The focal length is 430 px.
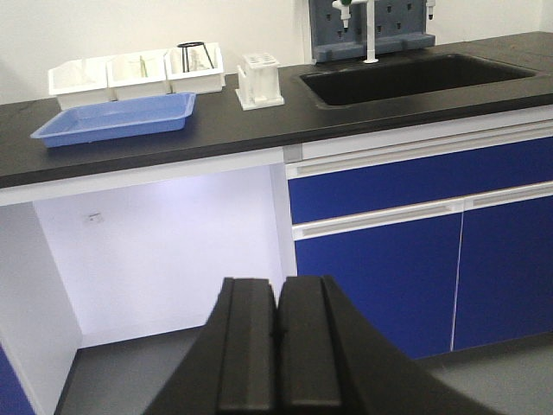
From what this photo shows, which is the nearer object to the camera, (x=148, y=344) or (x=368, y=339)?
(x=368, y=339)

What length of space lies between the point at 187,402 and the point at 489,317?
3.973 ft

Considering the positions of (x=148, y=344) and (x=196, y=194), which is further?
(x=148, y=344)

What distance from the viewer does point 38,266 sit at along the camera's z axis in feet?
3.819

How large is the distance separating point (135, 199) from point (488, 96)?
925mm

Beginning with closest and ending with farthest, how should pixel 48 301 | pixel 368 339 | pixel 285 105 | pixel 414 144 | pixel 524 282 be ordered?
pixel 368 339 → pixel 414 144 → pixel 285 105 → pixel 524 282 → pixel 48 301

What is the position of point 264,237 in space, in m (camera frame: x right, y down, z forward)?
(-0.040, 0.131, 1.333)

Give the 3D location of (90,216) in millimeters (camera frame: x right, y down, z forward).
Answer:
(-531, 61, 1225)

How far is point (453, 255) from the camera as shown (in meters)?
1.010

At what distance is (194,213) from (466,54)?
0.930 meters

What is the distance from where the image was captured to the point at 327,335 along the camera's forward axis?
92 mm

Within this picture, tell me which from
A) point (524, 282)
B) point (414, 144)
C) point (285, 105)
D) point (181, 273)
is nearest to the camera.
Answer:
point (414, 144)

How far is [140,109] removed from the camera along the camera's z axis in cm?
109.7

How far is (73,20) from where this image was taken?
1.347m

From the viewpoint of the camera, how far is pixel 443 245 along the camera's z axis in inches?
39.21

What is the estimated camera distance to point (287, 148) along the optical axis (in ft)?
2.766

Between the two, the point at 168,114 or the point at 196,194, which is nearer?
the point at 168,114

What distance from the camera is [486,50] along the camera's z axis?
1312 millimetres

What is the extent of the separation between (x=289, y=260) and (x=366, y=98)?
0.586 metres

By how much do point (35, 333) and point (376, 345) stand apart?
4.084ft

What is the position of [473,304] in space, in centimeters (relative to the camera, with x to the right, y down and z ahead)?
(48.5, 27.3, 108.3)

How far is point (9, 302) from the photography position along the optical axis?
3.287 feet

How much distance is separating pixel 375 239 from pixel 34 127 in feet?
2.855
